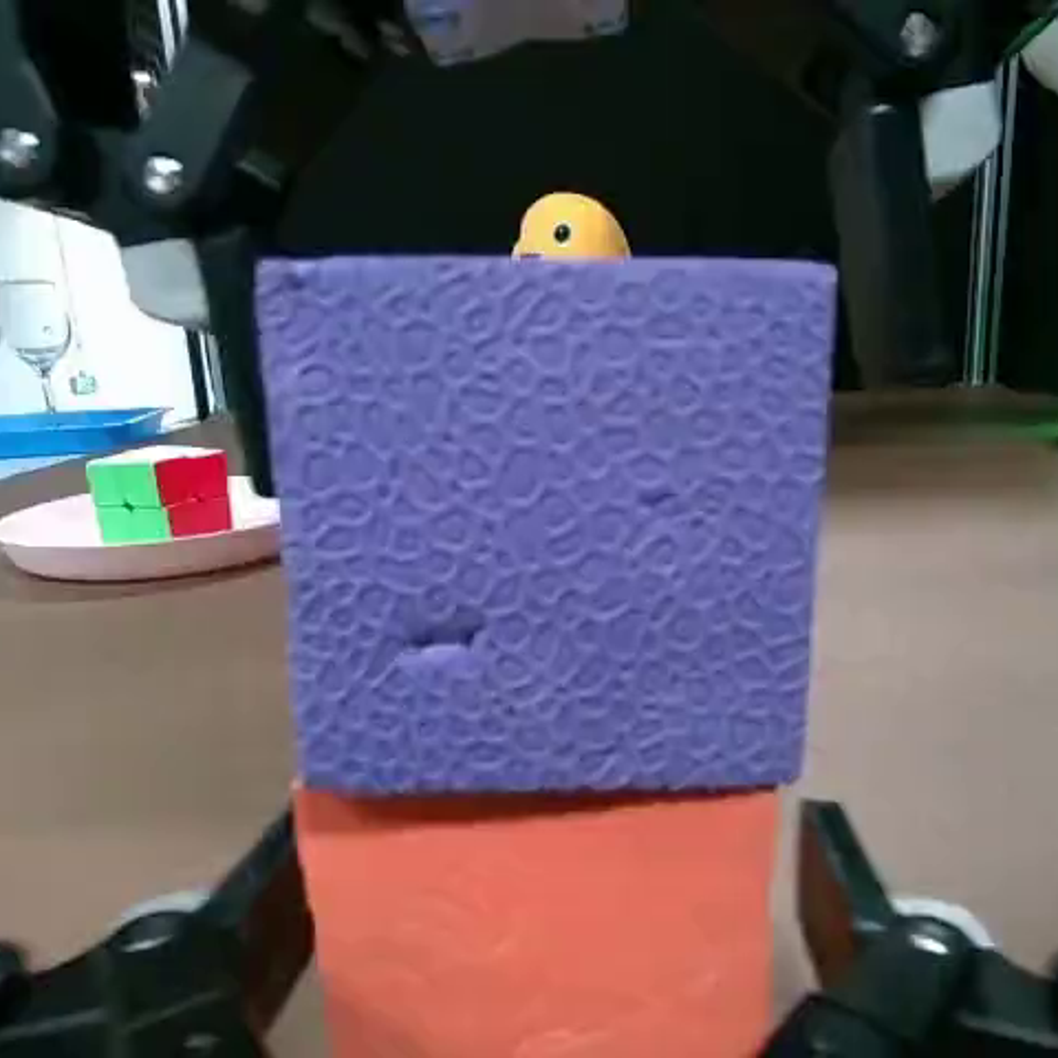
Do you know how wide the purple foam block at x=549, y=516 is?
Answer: roughly 6.0 cm
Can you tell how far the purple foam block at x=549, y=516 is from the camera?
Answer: roughly 9.6 cm
